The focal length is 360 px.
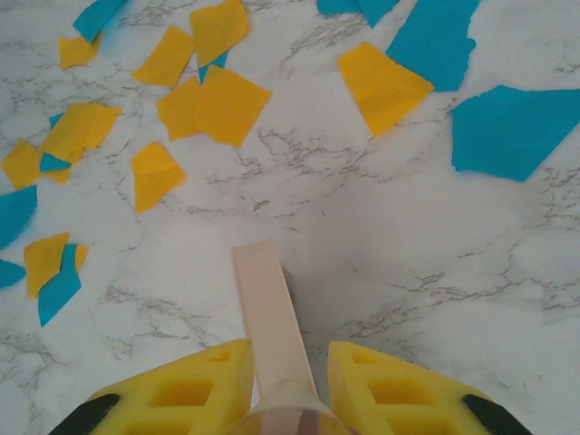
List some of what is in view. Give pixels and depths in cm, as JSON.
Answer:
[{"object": "teal scrap", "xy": [517, 131], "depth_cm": 23.2}, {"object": "pale brush", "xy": [265, 304], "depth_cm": 15.7}, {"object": "orange scrap", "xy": [225, 104], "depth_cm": 30.3}]

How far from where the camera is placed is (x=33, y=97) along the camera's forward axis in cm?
37.6

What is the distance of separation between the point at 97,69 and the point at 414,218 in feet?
1.113

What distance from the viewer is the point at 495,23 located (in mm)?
253

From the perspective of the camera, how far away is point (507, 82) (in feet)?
0.791

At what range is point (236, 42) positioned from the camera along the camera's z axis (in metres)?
0.314

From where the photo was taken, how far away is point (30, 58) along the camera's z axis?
0.393 m

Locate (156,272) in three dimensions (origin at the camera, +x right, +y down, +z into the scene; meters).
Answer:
(-0.107, 0.041, 0.285)

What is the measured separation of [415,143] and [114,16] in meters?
0.336

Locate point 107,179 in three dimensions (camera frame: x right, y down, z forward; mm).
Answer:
(-165, -37, 321)

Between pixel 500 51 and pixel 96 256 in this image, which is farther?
pixel 96 256

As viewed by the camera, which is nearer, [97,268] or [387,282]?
[387,282]

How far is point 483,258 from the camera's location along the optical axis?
0.221m

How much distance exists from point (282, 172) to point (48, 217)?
23.0 centimetres

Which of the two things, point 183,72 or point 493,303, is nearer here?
point 493,303

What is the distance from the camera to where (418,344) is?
220mm

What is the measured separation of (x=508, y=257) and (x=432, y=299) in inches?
2.05

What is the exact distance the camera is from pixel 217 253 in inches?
10.75
